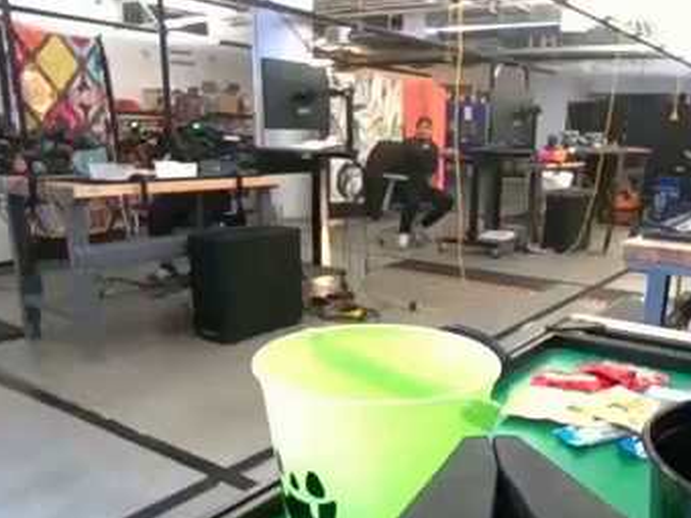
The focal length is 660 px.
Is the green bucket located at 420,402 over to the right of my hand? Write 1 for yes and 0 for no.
0
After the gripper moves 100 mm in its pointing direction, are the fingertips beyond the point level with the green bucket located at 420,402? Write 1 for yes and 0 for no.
0
